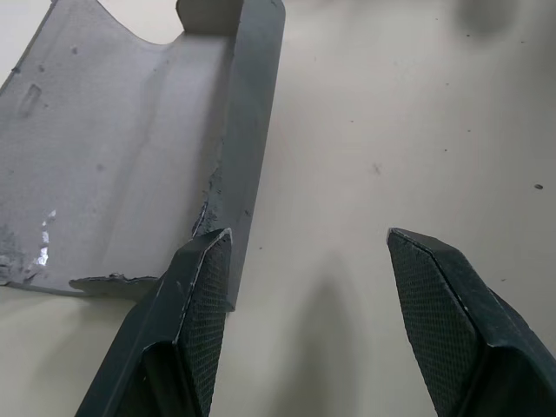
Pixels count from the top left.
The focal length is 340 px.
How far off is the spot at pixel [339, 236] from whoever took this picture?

From the look of it, the spot at pixel [339, 236] is 5.4 inches from the camera.

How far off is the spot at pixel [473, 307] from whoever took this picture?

From the look of it, the spot at pixel [473, 307] is 2.5 inches from the camera.

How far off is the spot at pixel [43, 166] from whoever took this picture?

From the look of it, the spot at pixel [43, 166] is 6.1 inches from the camera.

